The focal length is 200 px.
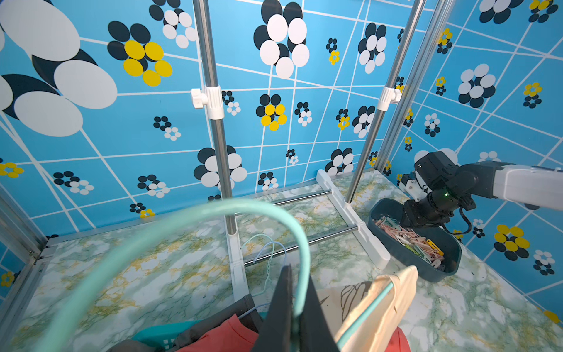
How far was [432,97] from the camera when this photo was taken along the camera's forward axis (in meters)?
0.74

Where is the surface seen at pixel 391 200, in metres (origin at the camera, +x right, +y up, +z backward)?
(0.354, -0.115, -0.697)

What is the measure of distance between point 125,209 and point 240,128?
40.7 cm

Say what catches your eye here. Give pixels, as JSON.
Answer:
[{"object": "mint hanger", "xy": [262, 207]}]

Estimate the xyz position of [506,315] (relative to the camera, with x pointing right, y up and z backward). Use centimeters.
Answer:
(54.3, -35.7, -49.7)

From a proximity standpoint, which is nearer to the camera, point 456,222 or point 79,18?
point 79,18

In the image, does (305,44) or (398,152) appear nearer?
(305,44)

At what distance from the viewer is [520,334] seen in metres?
0.47

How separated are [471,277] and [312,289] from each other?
75.5cm

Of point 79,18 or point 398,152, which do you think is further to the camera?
point 398,152

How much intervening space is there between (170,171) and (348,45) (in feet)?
2.11

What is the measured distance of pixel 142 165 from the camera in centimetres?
53.8

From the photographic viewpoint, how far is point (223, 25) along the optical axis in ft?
1.49

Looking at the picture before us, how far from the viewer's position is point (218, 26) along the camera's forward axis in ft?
1.49

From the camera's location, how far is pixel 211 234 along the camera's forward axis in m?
0.57

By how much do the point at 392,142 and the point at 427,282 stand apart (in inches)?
21.69

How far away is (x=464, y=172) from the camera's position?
0.40 meters

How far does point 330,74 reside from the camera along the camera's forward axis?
0.63 metres
